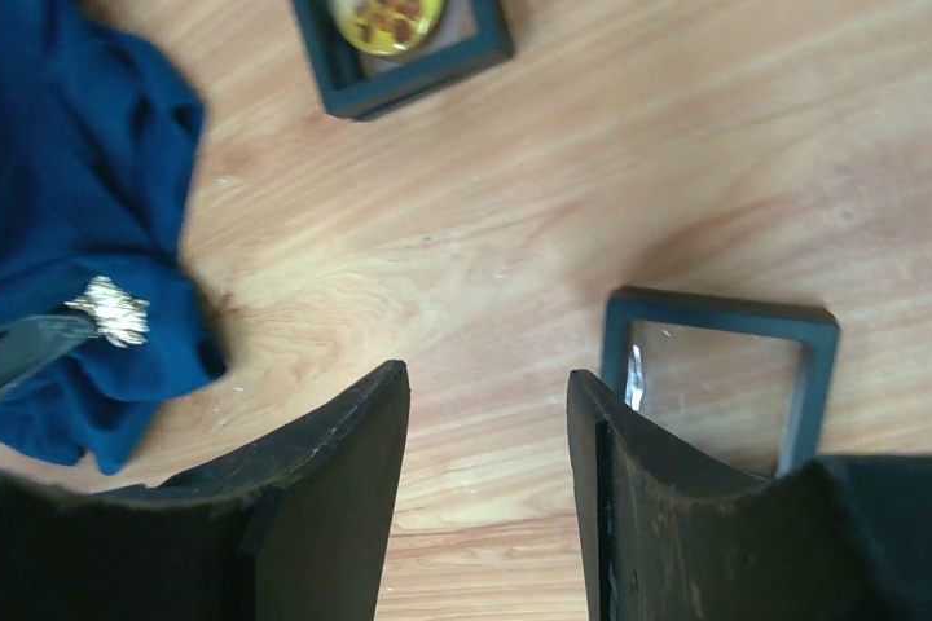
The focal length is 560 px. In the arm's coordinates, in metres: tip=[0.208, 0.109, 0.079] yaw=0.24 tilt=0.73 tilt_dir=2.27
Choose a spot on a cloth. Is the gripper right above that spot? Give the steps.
Cloth: at (83, 110)
Spot straight below the gripper: (560, 314)
Error right in the image: about -0.230 m
Error up in the image: about 0.085 m
Image right, in the arm's axes = (cos(yaw), sin(yaw)) = (cos(0.24), sin(0.24)) = (0.971, 0.238)
Image up, in the arm's axes = (-sin(yaw), cos(yaw)) = (-0.238, 0.971)
Move = error right * image right + error up * image up = -0.230 * (0.971, 0.238) + 0.085 * (-0.238, 0.971) = (-0.244, 0.028) m
Target = tip + move = (0.208, 0.109) + (-0.244, 0.028) = (-0.036, 0.137) m
Distance to move = sqrt((-0.244)^2 + 0.028^2) = 0.246 m
Lined up (within 0.02 m)? 0.246 >= 0.02, so no
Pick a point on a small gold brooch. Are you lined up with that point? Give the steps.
Small gold brooch: at (114, 309)
Spot straight below the gripper: (560, 314)
Error right in the image: about -0.233 m
Error up in the image: about -0.013 m
Image right, in the arm's axes = (cos(yaw), sin(yaw)) = (cos(0.24), sin(0.24)) = (0.971, 0.238)
Image up, in the arm's axes = (-sin(yaw), cos(yaw)) = (-0.238, 0.971)
Move = error right * image right + error up * image up = -0.233 * (0.971, 0.238) + (-0.013) * (-0.238, 0.971) = (-0.223, -0.068) m
Target = tip + move = (0.208, 0.109) + (-0.223, -0.068) = (-0.015, 0.041) m
Distance to move = sqrt((-0.223)^2 + (-0.068)^2) = 0.233 m
Lined up (within 0.02 m)? 0.233 >= 0.02, so no
